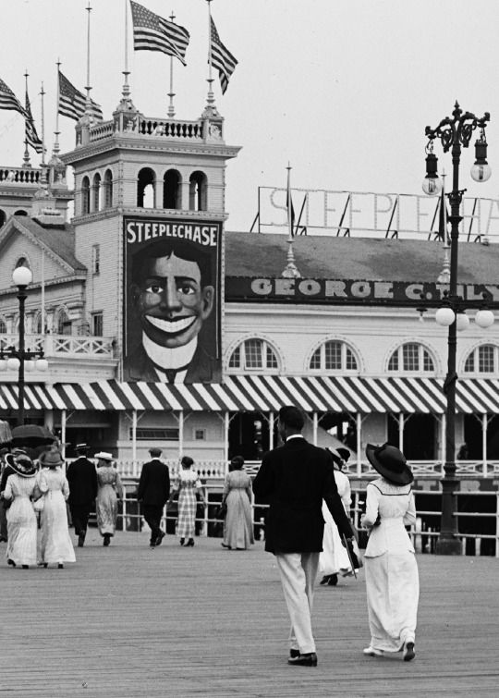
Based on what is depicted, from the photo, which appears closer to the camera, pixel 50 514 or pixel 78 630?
pixel 78 630

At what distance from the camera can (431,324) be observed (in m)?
65.6

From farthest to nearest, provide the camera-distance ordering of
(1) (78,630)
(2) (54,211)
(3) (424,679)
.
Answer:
(2) (54,211), (1) (78,630), (3) (424,679)

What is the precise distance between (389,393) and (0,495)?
3687cm

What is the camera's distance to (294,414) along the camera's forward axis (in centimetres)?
1430

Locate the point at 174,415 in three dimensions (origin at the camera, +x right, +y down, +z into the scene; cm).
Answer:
(-245, 217, 6066)

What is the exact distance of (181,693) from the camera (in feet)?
39.7

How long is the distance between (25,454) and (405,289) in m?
39.5

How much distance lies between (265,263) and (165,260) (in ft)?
25.5

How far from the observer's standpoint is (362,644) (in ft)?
50.5

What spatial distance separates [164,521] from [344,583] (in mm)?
17334

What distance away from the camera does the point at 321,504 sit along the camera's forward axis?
14.3m

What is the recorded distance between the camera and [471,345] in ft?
218

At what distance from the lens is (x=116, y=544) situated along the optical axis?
3353 centimetres

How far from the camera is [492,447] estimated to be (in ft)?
217

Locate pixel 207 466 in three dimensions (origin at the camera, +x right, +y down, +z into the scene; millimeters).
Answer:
(-1349, 3767, 59750)

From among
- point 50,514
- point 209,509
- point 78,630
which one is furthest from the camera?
point 209,509

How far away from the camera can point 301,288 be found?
64125 millimetres

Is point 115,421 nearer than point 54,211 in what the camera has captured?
Yes

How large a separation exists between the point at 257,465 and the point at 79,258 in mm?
10507

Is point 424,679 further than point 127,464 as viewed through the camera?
No

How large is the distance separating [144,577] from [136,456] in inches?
1404

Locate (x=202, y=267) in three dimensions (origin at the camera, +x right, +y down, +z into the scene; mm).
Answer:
(-1553, -2705, 61938)
